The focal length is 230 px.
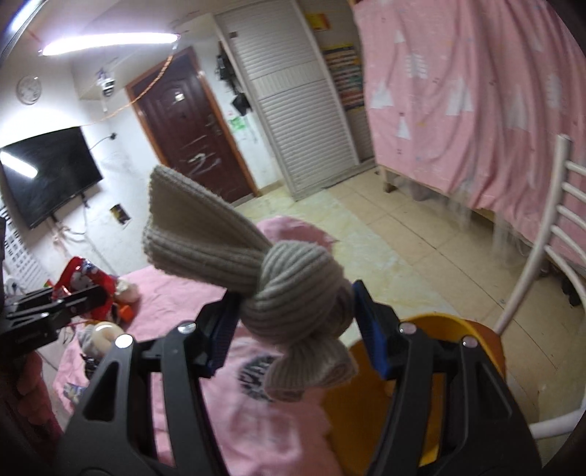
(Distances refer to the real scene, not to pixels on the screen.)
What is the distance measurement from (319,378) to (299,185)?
213.5 cm

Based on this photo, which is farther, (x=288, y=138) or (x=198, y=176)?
(x=198, y=176)

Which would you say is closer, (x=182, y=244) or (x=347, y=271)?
(x=182, y=244)

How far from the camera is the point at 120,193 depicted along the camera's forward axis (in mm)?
1654

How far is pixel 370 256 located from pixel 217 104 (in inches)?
85.52

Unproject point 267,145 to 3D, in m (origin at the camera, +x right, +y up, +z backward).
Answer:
(-0.273, 0.788, -1.969)

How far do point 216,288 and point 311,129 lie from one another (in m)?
1.931

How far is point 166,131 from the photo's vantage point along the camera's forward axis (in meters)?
2.107

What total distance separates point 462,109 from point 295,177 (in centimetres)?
158.6

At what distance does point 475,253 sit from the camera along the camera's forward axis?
94.6 cm

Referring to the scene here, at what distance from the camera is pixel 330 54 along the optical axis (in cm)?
163.4

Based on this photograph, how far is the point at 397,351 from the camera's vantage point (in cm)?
6.8

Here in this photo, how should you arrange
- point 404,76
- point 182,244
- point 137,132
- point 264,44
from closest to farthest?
point 182,244, point 404,76, point 264,44, point 137,132

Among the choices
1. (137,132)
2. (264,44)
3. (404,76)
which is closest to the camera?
(404,76)

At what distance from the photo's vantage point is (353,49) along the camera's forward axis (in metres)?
1.648

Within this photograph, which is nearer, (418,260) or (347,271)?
(418,260)

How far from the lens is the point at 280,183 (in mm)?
2713

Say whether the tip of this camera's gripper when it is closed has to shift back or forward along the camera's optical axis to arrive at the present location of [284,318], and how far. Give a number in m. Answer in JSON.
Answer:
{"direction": "back", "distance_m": 0.044}

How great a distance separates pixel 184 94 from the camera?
6.471 feet

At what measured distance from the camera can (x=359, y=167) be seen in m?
2.196

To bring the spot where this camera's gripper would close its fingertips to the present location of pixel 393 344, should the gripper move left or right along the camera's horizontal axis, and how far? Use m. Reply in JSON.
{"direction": "right", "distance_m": 0.034}

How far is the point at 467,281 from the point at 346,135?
5.560 feet

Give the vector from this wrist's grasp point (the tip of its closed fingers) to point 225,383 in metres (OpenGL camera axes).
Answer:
(-0.063, -0.096, -0.027)

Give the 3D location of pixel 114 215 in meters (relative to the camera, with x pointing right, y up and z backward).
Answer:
(-1.577, 0.136, -1.471)

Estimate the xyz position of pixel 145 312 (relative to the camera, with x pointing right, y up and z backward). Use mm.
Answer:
(-257, -138, -299)

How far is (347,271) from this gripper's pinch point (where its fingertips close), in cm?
117.8

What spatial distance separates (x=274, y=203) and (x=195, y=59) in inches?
75.44
